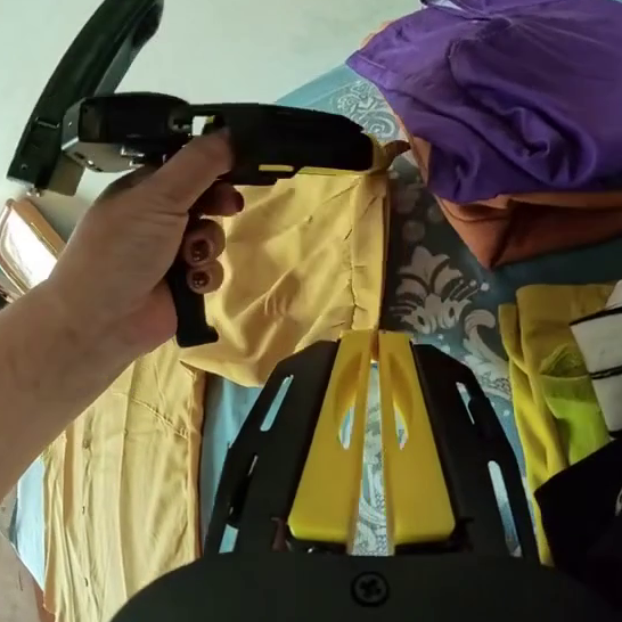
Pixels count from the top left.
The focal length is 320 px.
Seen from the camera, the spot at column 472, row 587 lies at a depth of 0.035m.
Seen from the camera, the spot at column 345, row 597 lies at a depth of 0.038m.
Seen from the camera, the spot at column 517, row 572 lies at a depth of 0.035m.
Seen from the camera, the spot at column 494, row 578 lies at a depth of 0.035m.
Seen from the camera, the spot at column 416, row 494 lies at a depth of 0.059m.
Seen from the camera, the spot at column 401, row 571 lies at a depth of 0.041m.
